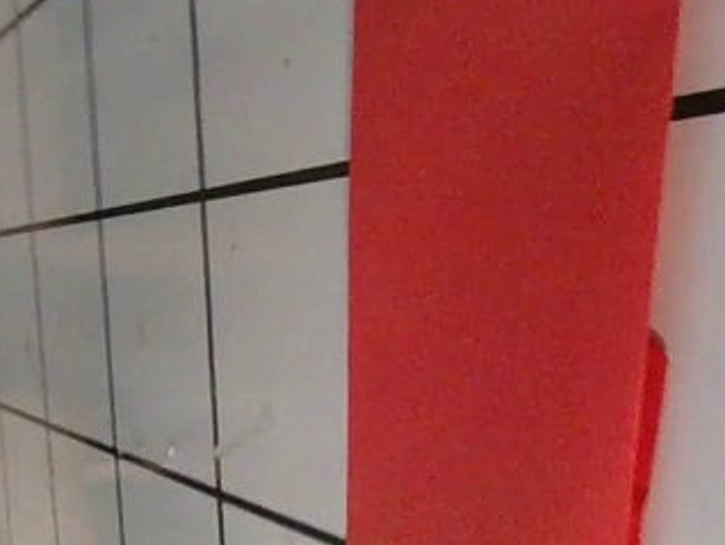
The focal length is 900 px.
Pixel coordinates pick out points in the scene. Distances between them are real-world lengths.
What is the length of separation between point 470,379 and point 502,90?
61 millimetres

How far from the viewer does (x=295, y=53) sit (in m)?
0.252

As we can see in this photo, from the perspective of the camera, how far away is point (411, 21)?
0.210 meters

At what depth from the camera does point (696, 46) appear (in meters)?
0.148

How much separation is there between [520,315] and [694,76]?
57mm

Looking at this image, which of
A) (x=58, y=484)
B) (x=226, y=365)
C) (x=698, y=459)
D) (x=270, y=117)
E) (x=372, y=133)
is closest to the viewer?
(x=698, y=459)

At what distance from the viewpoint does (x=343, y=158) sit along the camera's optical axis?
9.25 inches

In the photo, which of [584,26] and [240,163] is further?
[240,163]

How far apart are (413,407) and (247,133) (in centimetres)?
10.7

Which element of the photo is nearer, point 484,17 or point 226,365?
point 484,17

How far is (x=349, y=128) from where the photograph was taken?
23.2 centimetres

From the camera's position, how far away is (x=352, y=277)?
232 millimetres

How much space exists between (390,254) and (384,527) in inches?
2.73

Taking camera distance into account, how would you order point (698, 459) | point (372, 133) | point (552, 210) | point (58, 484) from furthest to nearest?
point (58, 484) > point (372, 133) > point (552, 210) > point (698, 459)

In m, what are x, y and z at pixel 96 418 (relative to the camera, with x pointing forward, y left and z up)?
(0.405, 0.118, -0.065)

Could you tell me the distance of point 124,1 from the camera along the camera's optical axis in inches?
13.86

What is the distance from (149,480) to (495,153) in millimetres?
230

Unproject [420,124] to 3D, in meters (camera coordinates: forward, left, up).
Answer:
(0.208, -0.013, 0.033)

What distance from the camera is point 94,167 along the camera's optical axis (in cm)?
38.9

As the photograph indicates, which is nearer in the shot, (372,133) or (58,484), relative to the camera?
(372,133)

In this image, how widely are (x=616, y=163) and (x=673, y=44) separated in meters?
0.022

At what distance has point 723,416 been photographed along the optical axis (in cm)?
14.4

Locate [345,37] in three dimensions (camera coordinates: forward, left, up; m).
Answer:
(0.232, 0.004, 0.058)
